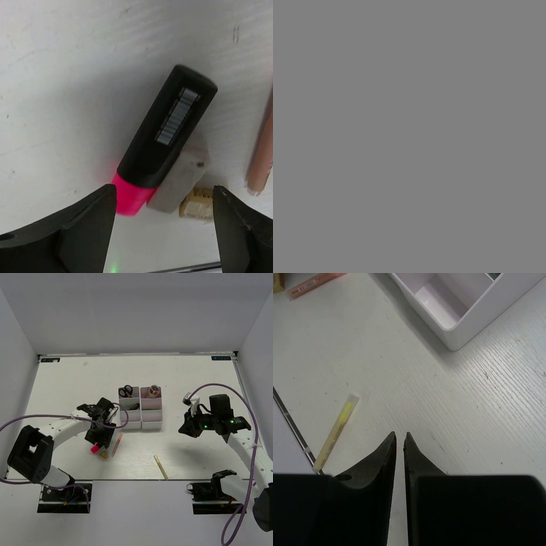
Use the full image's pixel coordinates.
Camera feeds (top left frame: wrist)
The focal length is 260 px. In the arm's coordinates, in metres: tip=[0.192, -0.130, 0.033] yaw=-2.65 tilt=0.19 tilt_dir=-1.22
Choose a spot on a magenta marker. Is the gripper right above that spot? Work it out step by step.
Magenta marker: pixel (164, 136)
Where the gripper would land: (163, 178)
Offset right in the image ≈ 0.003 m
Offset up in the image ≈ 0.030 m
Image right, in the arm's axes = (cos(yaw), sin(yaw)) = (cos(-2.65), sin(-2.65)) = (-0.882, -0.472)
Image up, in the arm's axes = (-sin(yaw), cos(yaw)) = (0.472, -0.882)
Move = offset right × image right + offset up × image up = 0.003 × (-0.882, -0.472) + 0.030 × (0.472, -0.882) = (0.012, -0.028) m
New position = tip + move = (0.192, -0.130) + (0.012, -0.028) = (0.204, -0.158) m
Distance to move = √(0.012² + (-0.028)²) = 0.030 m
Lined up (within 0.02 m)? 0.030 ≥ 0.02, so no
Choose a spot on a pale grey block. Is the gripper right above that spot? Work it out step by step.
Pale grey block: pixel (181, 178)
Where the gripper would land: (163, 178)
Offset right in the image ≈ 0.011 m
Offset up in the image ≈ -0.003 m
Image right, in the arm's axes = (cos(yaw), sin(yaw)) = (cos(-2.65), sin(-2.65)) = (-0.882, -0.472)
Image up, in the arm's axes = (-sin(yaw), cos(yaw)) = (0.472, -0.882)
Move = offset right × image right + offset up × image up = 0.011 × (-0.882, -0.472) + (-0.003) × (0.472, -0.882) = (-0.011, -0.003) m
New position = tip + move = (0.192, -0.130) + (-0.011, -0.003) = (0.181, -0.133) m
Distance to move = √((-0.011)² + (-0.003)²) = 0.011 m
Lined up (within 0.02 m)? 0.011 < 0.02, so yes
